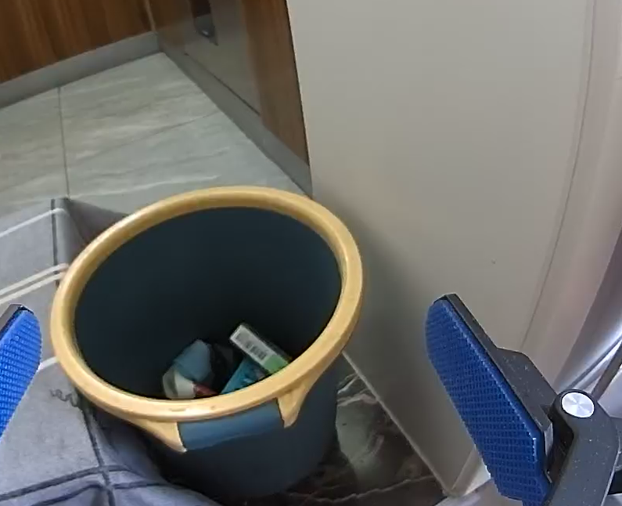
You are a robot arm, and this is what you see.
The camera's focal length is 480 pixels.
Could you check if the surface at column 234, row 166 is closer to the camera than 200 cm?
yes

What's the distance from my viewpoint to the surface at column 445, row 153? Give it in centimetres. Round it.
Close to 29 cm.

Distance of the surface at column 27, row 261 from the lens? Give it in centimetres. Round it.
Depth: 47 cm.

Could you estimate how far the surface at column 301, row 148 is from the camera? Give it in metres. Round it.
The depth is 0.78 m.

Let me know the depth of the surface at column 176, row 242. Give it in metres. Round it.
Looks like 0.48 m.

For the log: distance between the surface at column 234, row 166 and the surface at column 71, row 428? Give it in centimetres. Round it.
Just about 78 cm.

